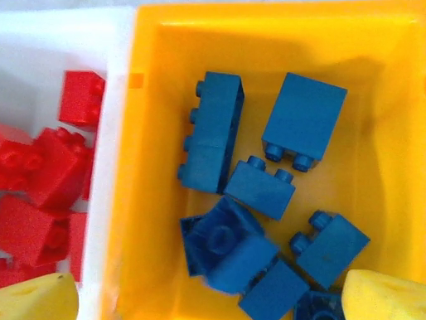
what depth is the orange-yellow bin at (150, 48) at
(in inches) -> About 5.4 in.
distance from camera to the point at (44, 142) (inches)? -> About 7.5 in.
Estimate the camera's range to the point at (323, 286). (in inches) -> About 6.1 in.
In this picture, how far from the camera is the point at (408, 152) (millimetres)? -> About 124 mm.
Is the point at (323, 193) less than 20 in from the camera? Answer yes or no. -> Yes.
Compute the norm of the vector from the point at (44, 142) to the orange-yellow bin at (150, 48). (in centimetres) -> About 9.9 cm.
